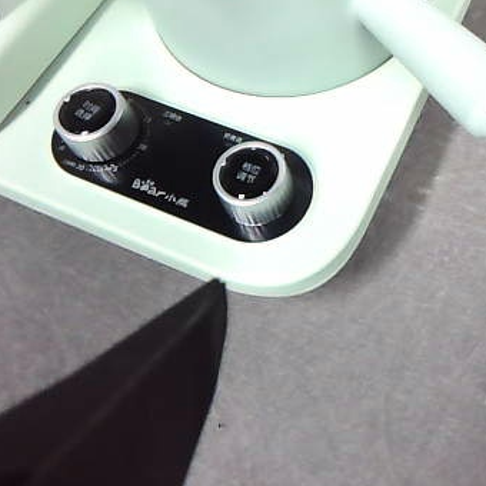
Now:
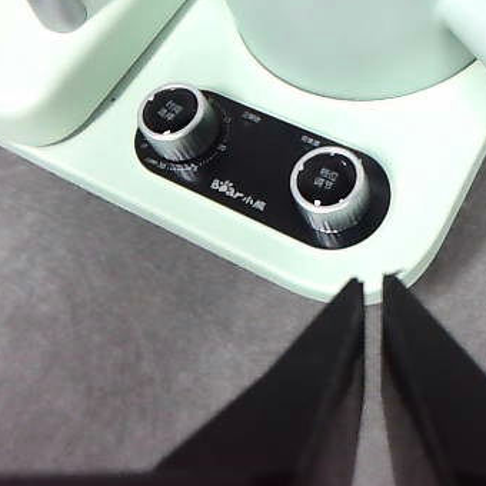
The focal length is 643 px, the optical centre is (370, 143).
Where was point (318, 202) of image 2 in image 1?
[241, 196]
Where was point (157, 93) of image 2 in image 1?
[74, 94]
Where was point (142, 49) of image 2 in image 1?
[57, 51]
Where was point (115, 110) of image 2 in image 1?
[30, 113]
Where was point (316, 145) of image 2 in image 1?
[238, 141]
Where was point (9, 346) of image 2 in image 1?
out of view
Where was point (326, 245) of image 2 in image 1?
[250, 238]
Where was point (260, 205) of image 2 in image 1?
[184, 202]
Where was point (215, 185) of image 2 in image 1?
[136, 184]
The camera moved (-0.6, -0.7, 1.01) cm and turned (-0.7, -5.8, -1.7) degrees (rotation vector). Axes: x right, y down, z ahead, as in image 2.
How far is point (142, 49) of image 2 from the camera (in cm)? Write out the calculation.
Match in image 1: (57, 51)
Lens distortion: small
Corrected for the turn = (57, 51) rotated by (0.7, 5.8, 1.7) degrees = (136, 39)
Disparity in y = 39 - 49 = -10 px
Pixels from centre = 39 - 143 = -104 px
Depth = (focal length × move down - pixels from centre × move ahead) / disparity = (643 × (-0.7) - (-104) × 1.01) / (-10) = (-450.1 - (-105.04)) / (-10) = -345.06 / (-10) = 34.5 cm
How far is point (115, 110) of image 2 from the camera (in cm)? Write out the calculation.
Match in image 1: (30, 113)
Lens distortion: small
Corrected for the turn = (30, 113) rotated by (0.7, 5.8, 1.7) degrees = (110, 98)
Disparity in y = 98 - 110 = -12 px
Pixels from centre = 98 - 143 = -45 px
Depth = (focal length × move down - pixels from centre × move ahead) / disparity = (643 × (-0.7) - (-45) × 1.01) / (-12) = (-450.1 - (-45.45)) / (-12) = -404.65 / (-12) = 33.7 cm
